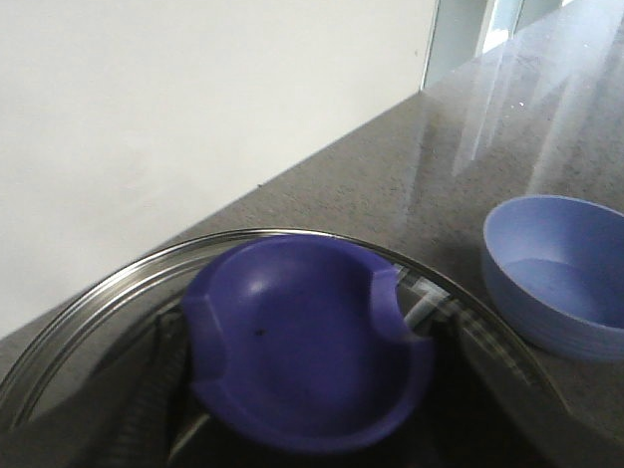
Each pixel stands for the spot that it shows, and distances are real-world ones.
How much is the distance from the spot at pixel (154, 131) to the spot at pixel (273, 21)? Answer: It's about 0.154 m.
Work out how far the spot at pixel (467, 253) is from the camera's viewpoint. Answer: Looks like 0.459 m.
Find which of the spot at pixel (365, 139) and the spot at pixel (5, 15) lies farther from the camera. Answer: Farther: the spot at pixel (365, 139)
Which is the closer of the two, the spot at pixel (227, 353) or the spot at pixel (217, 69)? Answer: I'd say the spot at pixel (227, 353).
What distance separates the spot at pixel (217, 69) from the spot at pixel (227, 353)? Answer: Around 0.351 m.
